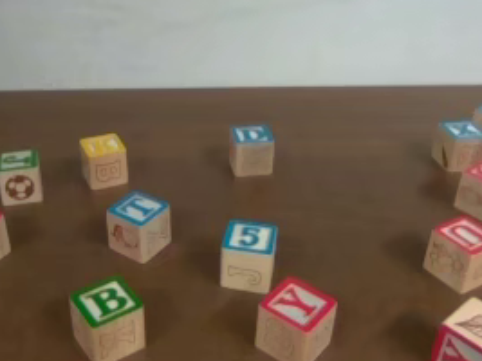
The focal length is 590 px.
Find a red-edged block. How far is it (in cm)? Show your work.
Pixel: (298, 309)
Endpoints: (276, 357), (314, 288)
Size in the image = √((314 - 276)² + (357 - 288)²) = 79 px
True size ≈ 4.1 cm
Depth = focal length × true size / size in the image = 590 × 4.1 / 79 = 30.6 cm
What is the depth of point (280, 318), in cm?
29.4
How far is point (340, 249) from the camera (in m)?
0.39
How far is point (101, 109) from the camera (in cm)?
58.3
